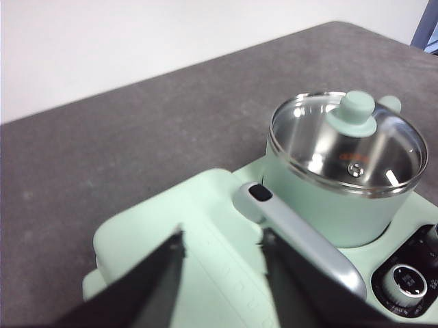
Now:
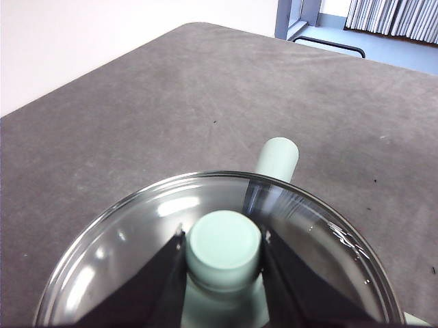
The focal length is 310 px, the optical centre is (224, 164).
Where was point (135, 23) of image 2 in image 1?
[295, 15]
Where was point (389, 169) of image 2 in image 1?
out of view
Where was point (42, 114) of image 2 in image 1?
[223, 66]
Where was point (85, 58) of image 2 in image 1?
[255, 34]
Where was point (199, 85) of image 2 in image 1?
[333, 68]
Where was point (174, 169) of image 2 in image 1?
hidden
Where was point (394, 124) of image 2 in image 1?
out of view
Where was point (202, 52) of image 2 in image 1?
[341, 45]
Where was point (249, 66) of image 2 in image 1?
[378, 62]
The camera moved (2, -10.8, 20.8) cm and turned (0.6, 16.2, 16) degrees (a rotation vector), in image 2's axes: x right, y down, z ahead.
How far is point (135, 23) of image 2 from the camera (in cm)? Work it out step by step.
Same point in image 1: (295, 15)
Lens distortion: small
Corrected for the turn = (295, 15) rotated by (-0.6, -16.2, -16) degrees = (164, 18)
Disparity in x = 164 − 135 = 29 px
Pixels from centre = 164 − 224 = -60 px
Depth = (focal length × move right − pixels from centre × move ahead) / disparity = (310 × 2 − (-60) × 20.8) / 29 = (620 − (-1248)) / 29 = 1868 / 29 = 64.4 cm
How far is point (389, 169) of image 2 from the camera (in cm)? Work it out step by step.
Same point in image 1: out of view, so can't triangulate
Depth ≈ 41.9 cm
